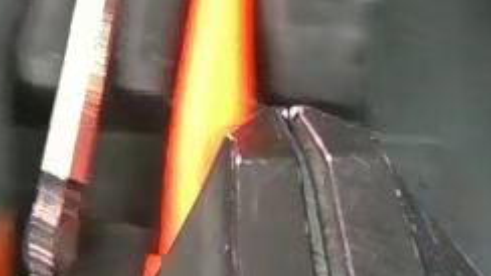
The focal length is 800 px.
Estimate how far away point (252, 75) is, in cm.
12.2
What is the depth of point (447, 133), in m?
0.132
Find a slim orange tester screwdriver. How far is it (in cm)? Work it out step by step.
Pixel: (210, 63)
Endpoints: (181, 46), (257, 57)
Size in pixels = √((257 − 181)² + (57 − 46)²) = 77 px
True size ≈ 1.2 cm
Distance = focal length × true size / size in pixels = 800 × 1.2 / 77 = 12.5 cm
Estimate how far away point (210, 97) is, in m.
0.115
